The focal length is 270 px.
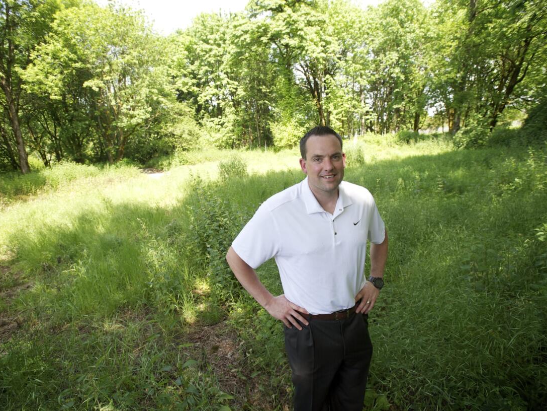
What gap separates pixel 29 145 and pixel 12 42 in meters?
9.27

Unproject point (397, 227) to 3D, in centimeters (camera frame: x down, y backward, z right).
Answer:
(39, -484, 224)

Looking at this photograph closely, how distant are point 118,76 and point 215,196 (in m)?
17.8

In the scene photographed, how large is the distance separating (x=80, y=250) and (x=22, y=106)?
16.2 metres

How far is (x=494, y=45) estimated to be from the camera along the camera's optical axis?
40.1 ft

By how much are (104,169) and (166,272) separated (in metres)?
16.0

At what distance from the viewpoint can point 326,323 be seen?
1650mm

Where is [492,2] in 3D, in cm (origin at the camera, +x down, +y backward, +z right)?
(-901, -1190, 972)

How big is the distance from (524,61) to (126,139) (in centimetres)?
2651

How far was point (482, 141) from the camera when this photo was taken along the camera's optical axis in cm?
1298

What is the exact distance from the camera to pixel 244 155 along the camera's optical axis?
62.5 ft

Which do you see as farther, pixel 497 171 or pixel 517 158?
pixel 517 158

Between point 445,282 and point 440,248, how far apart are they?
0.95 m

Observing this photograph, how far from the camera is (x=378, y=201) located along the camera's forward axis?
6163mm

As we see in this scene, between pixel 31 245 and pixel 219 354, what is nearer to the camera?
pixel 219 354

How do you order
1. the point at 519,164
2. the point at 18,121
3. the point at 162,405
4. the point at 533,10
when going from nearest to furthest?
1. the point at 162,405
2. the point at 519,164
3. the point at 533,10
4. the point at 18,121

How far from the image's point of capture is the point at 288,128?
2352cm

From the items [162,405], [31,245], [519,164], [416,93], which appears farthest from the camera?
[416,93]

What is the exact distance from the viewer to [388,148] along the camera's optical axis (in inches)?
697

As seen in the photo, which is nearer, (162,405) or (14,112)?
(162,405)

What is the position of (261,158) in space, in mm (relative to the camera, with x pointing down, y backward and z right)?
(-3060, -17493, -811)

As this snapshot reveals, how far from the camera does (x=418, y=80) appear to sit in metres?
21.9

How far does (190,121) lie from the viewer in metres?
23.5
